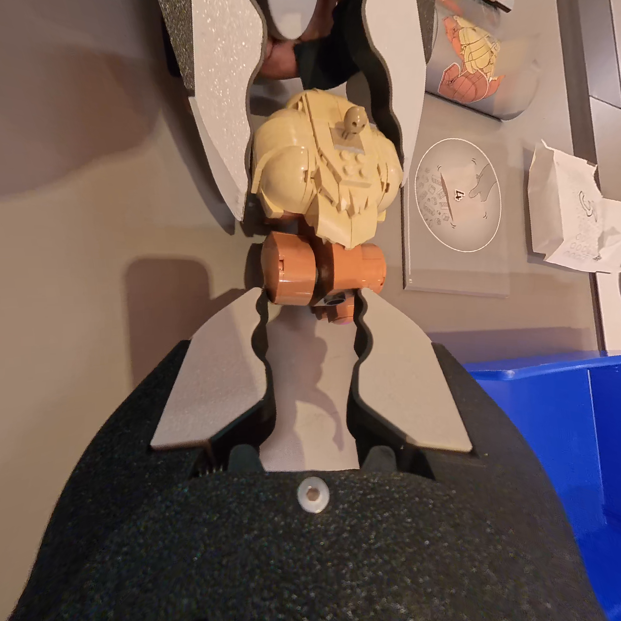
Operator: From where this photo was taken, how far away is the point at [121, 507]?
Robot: 5.1 cm
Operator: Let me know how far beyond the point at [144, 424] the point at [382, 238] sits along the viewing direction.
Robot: 16.1 cm
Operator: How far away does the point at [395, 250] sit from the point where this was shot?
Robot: 23.0 cm
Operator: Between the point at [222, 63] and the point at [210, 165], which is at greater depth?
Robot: The point at [210, 165]
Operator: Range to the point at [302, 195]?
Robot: 12.2 cm
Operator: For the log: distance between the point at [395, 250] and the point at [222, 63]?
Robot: 17.0 cm
